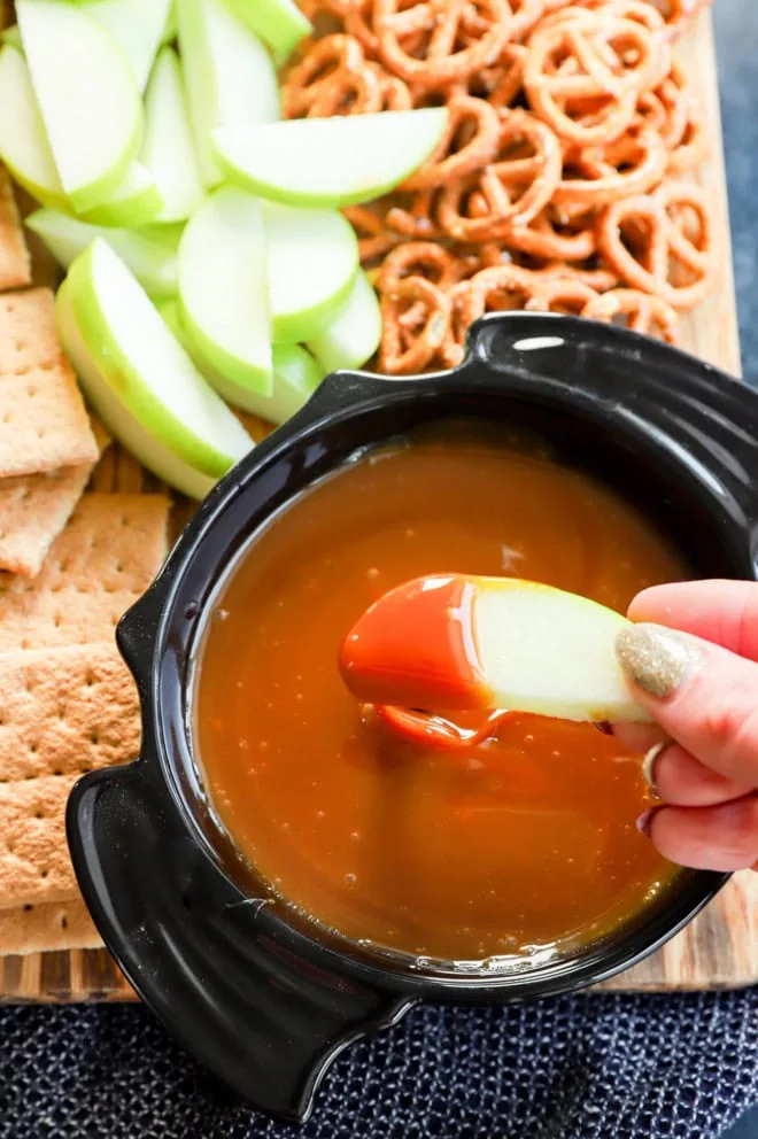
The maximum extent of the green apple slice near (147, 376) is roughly six centimetres.
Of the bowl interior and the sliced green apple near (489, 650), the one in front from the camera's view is the sliced green apple.
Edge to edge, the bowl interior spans thirteen centimetres.
